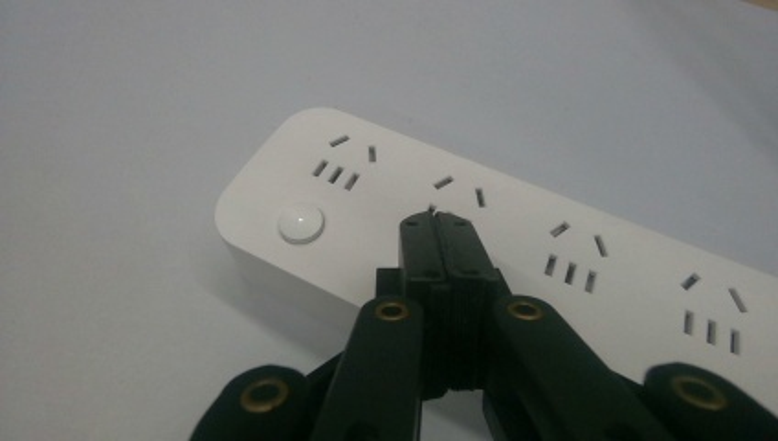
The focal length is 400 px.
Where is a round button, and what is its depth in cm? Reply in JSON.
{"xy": [301, 219], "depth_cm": 13.1}
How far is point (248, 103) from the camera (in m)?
0.202
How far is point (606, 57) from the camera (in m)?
0.233
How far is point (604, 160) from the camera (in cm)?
19.2
